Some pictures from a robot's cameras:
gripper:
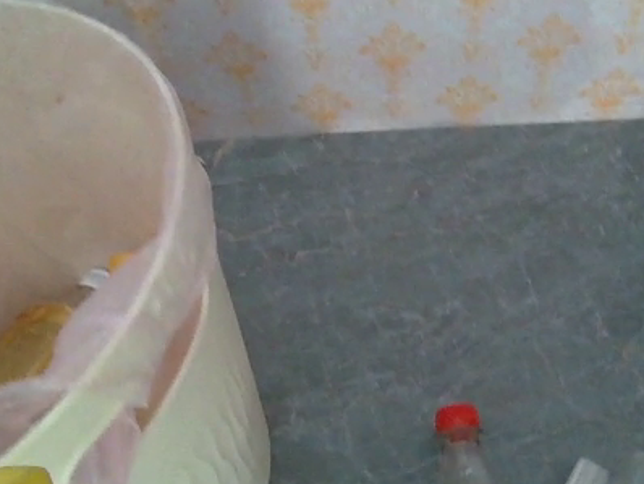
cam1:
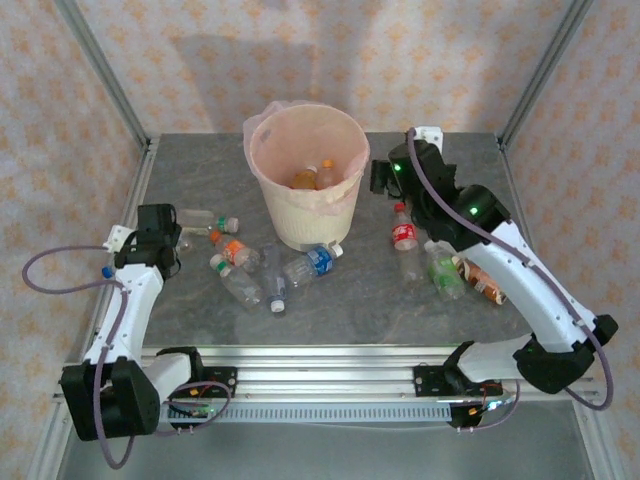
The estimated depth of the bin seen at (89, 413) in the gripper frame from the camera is 192 mm.
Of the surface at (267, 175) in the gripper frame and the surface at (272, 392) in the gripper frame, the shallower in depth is the surface at (272, 392) in the gripper frame.
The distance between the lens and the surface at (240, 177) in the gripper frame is 632 mm.
